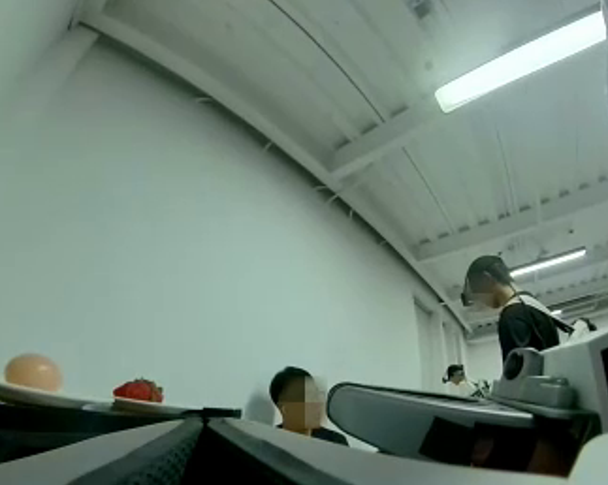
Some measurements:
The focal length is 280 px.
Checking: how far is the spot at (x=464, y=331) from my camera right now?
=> 5.07 meters
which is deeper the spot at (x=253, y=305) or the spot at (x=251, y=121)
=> the spot at (x=251, y=121)
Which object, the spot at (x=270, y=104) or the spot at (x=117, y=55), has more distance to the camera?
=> the spot at (x=270, y=104)
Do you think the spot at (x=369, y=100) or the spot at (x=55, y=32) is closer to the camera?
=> the spot at (x=55, y=32)
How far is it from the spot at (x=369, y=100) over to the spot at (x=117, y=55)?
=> 1.56 meters
